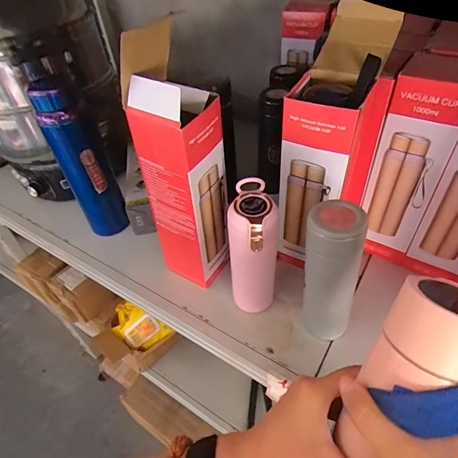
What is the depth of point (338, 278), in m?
0.394
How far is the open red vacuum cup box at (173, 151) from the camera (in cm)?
46.6
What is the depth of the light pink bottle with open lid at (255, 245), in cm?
47.2
